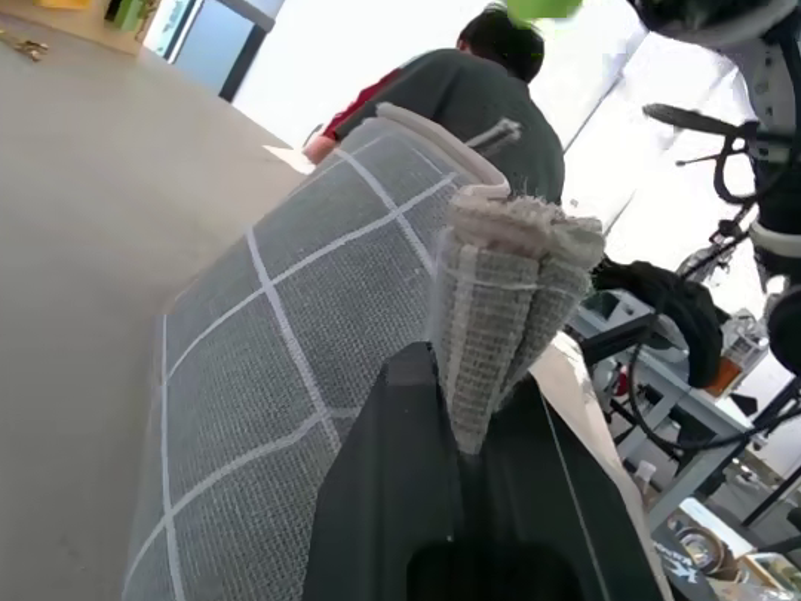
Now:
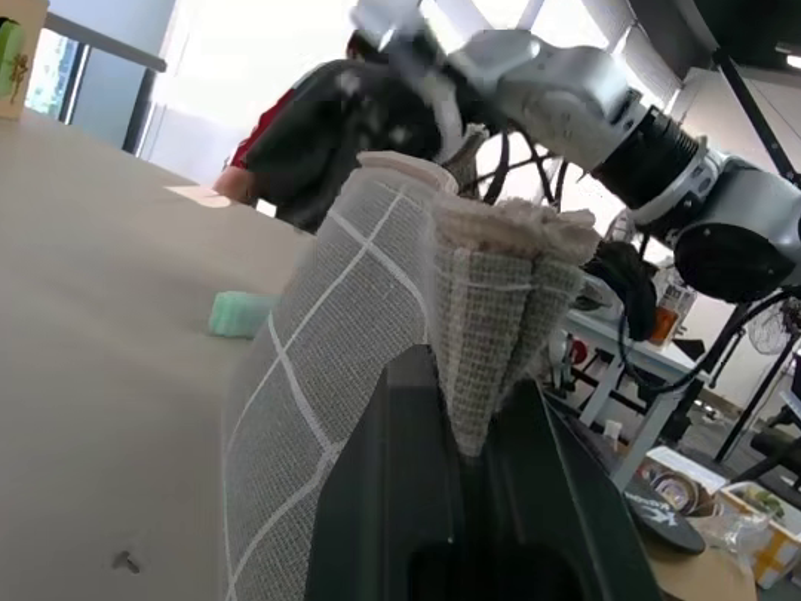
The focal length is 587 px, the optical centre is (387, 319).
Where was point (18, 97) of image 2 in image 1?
[141, 34]
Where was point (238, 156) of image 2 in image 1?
[331, 127]
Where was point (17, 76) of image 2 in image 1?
[144, 13]
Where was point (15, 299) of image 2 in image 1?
[125, 232]
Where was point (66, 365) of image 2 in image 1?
[167, 308]
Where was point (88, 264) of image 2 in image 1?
[191, 210]
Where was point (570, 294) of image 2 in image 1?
on the gripper
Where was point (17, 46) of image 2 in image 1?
out of view
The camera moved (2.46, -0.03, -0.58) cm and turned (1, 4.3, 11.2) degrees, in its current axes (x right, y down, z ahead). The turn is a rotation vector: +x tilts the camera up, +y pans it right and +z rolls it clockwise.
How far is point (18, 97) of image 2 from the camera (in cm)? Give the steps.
Match in image 1: (141, 34)
Lens distortion: small
Corrected for the turn = (141, 34) rotated by (-1, -4.3, -11.2) degrees = (38, 95)
Shift in x = 38 - 18 = 20 px
Pixels from centre = 38 - 387 = -349 px
Depth = (focal length · move right - pixels from centre · move ahead) / shift = (587 · 2.46 - (-349) · (-0.58)) / 20 = (1444.02 - 202.42) / 20 = 1241.6 / 20 = 62.1 cm
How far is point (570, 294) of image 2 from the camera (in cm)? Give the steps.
Match in image 1: it moves with the camera, so can't triangulate
Estimated depth ≈ 6.6 cm
